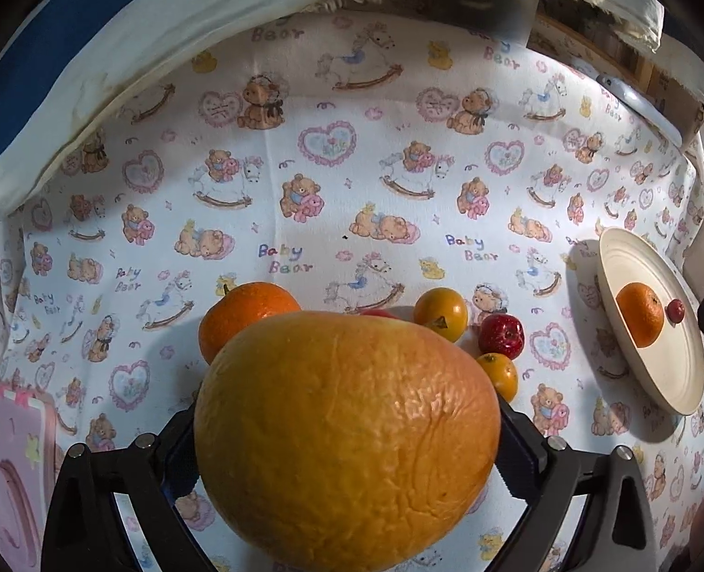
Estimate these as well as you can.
Query: What's the distance to the surface at column 240, row 73 from the camera position? Answer in a sentence.
Result: The surface at column 240, row 73 sits about 4.6 in away.
Query: Check: the surface at column 316, row 111 nearer than 3.7 in to camera? Yes or no?
Result: no
Query: closer to camera: the surface at column 566, row 437 or the surface at column 158, row 278? Tell me briefly.
Result: Should be the surface at column 566, row 437.
Query: camera to the surface at column 215, row 280 distance pls
Answer in a sentence.
Result: That's 6.7 in.
Query: Pick the nearer of the surface at column 461, row 197 and the surface at column 563, row 369. Answer in a sentence.
Result: That's the surface at column 563, row 369.
Query: Can you measure the surface at column 563, row 369 to the surface at column 215, row 280? Tell me briefly.
Result: Best guess: 9.0 in.
Query: Roughly how far is the surface at column 566, row 437 from the surface at column 158, row 278 in the actual scene? Answer in a sentence.
Result: It comes to 11.2 in.
